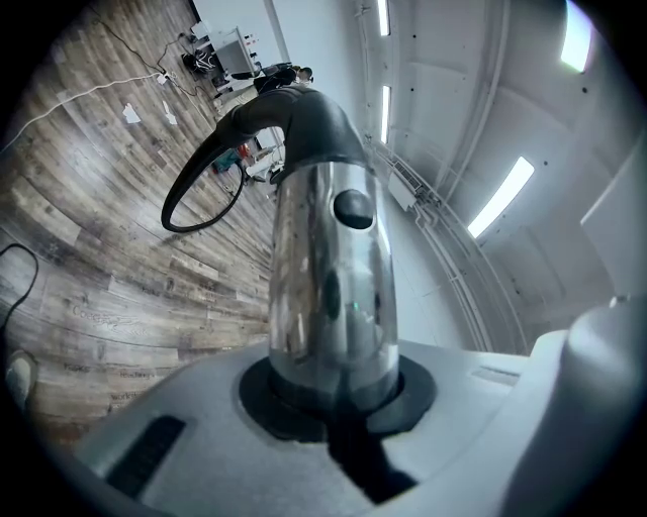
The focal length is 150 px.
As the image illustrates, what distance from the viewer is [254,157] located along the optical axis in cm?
281.3

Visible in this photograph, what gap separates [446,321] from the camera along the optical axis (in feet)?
7.477

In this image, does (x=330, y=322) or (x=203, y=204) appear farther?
(x=203, y=204)

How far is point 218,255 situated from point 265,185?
2.707 meters

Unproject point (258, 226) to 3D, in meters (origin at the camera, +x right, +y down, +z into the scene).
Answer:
(-1.050, -0.449, 2.176)

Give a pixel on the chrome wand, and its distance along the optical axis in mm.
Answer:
(329, 292), 63 mm

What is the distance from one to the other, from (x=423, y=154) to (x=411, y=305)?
303.7 centimetres

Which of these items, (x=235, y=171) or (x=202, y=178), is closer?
(x=202, y=178)

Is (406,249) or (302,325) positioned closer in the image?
(302,325)

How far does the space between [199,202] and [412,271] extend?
11.008 ft

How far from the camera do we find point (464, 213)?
7.415ft

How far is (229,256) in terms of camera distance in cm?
128.8

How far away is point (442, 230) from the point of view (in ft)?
8.626

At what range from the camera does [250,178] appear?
2.275 meters

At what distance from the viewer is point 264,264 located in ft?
6.538

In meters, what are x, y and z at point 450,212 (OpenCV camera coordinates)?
(2.439, -0.876, 2.525)

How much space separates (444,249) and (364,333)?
2.948 meters

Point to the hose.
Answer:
[173, 198]

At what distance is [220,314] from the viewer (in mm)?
939
